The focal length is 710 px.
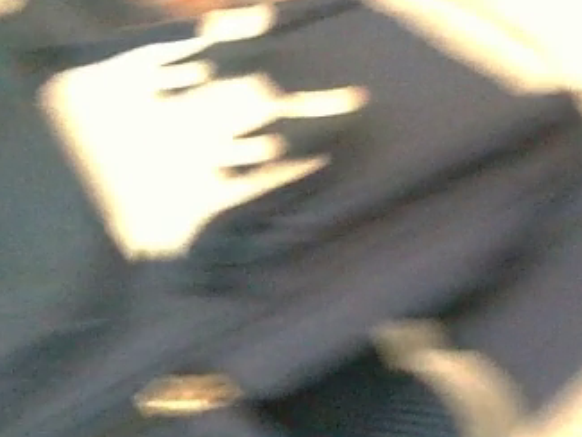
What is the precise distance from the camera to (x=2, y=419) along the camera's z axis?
202mm

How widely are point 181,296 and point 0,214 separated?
68mm

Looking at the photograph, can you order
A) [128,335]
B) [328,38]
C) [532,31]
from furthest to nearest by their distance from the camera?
[532,31]
[328,38]
[128,335]

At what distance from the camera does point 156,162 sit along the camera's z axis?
0.25 metres

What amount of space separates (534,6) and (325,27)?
0.705ft

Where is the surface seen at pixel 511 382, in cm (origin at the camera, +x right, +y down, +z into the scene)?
(7.5, 5.6, 23.0)

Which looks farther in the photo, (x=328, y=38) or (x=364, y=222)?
(x=328, y=38)

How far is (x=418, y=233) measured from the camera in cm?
23.3

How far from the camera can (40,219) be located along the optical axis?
23.7cm

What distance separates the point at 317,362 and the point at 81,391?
0.229 ft

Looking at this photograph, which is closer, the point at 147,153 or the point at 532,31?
the point at 147,153

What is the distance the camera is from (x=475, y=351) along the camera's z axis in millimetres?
231

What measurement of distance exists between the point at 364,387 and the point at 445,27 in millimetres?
170

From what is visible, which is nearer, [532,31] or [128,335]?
[128,335]

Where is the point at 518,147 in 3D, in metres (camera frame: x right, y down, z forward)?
(0.083, -0.026, 0.252)

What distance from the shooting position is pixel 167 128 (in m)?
0.26

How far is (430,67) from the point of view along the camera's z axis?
285 mm

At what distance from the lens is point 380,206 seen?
0.23 meters

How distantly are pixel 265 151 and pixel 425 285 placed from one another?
2.80 inches

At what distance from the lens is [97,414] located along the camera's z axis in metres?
0.20

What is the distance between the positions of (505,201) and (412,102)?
52 mm

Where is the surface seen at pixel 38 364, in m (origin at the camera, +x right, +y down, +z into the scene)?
(-0.071, 0.042, 0.208)

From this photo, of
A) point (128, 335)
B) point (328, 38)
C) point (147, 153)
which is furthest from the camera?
point (328, 38)
